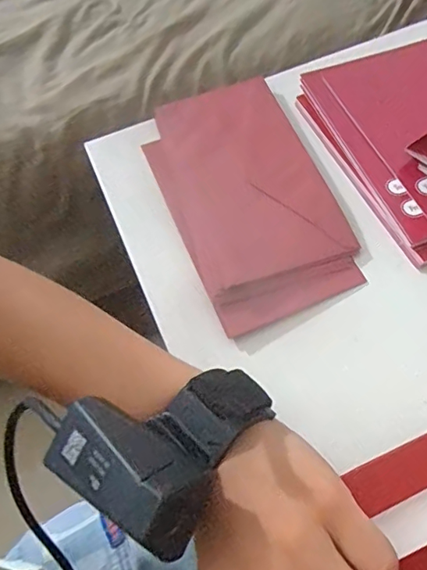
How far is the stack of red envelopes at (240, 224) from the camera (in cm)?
34.4
